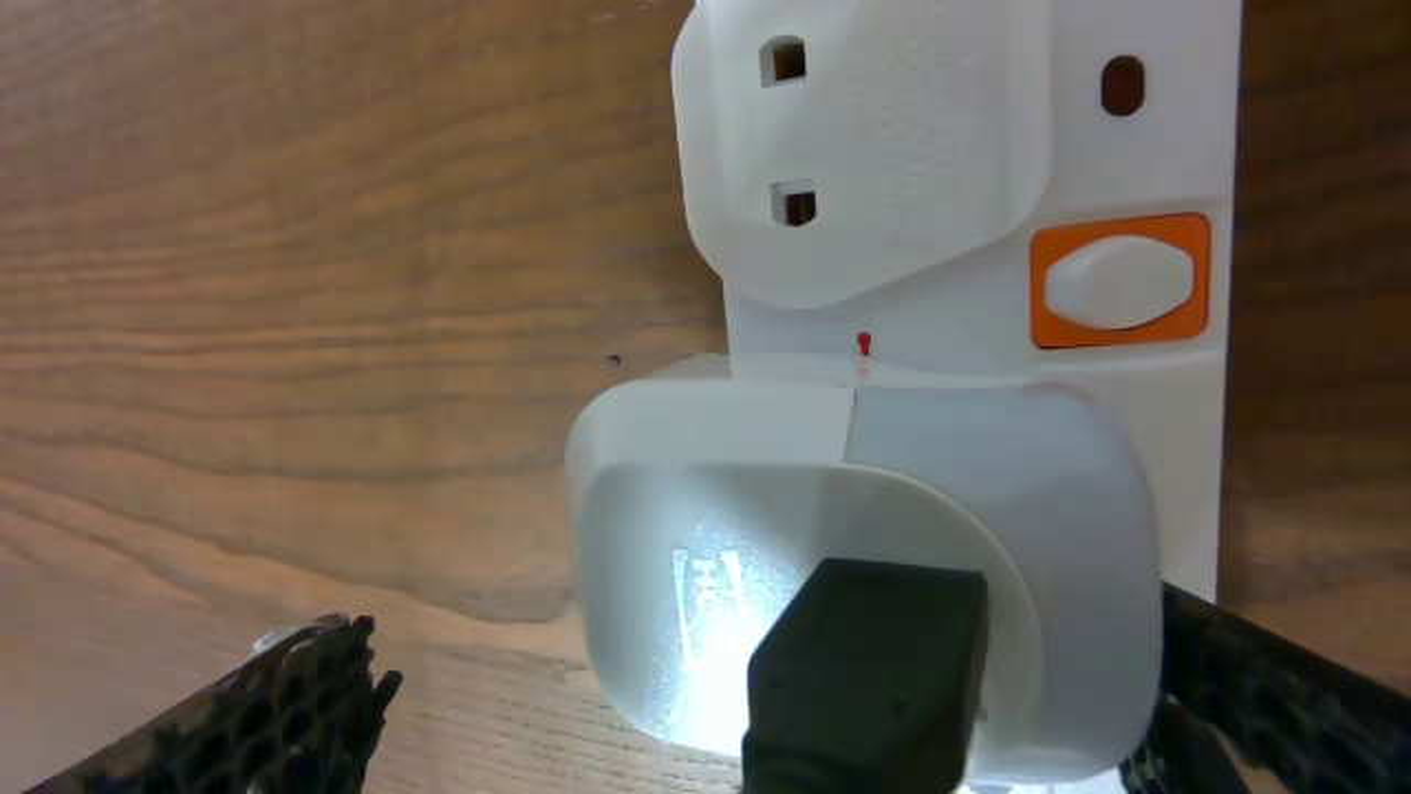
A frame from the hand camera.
What's the spatial distance between the black USB plug at (865, 676) and the orange-rimmed white switch at (1121, 281)? (Unit: millimetres) Number only.
64
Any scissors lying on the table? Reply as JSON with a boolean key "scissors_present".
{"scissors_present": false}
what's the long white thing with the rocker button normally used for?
It's a power strip, used to supply mains power to several plugs from one outlet.
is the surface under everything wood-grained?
Yes, it has a brown wood grain.
Grasp planning: width of the orange-rimmed white switch at (1121, 281)? (Unit: millimetres) Number only.
21
